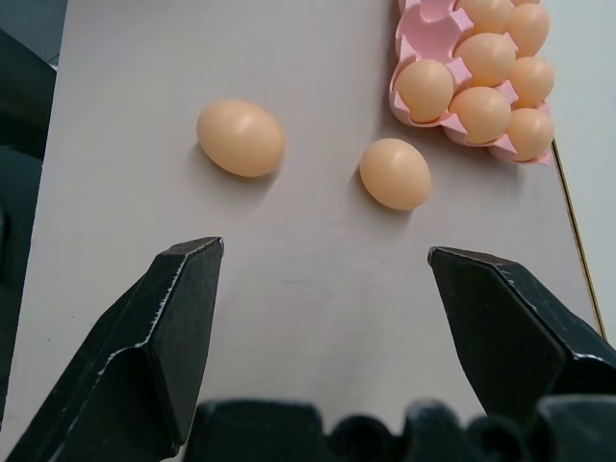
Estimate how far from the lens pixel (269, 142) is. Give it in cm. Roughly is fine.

19

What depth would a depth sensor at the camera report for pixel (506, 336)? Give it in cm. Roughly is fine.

7

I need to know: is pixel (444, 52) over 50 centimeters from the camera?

no

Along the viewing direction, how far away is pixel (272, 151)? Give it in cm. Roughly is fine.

20

